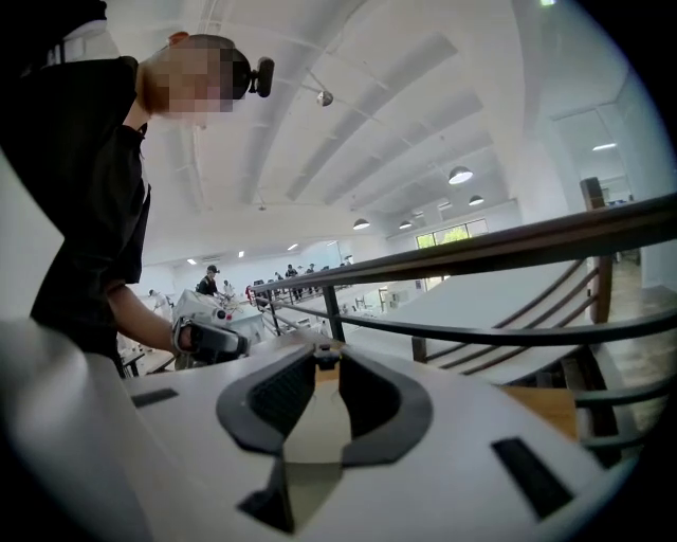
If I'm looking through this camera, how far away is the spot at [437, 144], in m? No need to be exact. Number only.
3.12
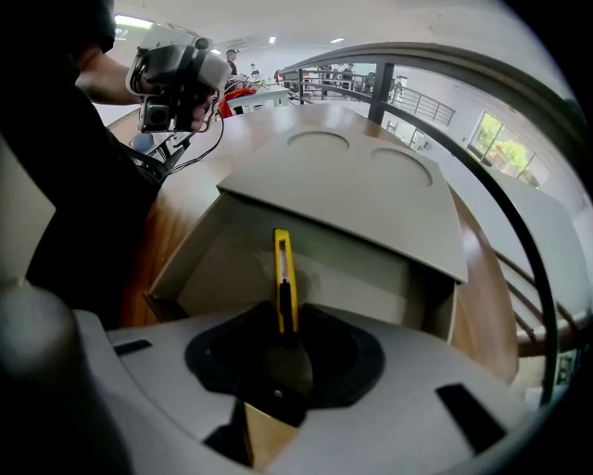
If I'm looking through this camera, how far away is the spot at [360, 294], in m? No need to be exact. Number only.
0.12
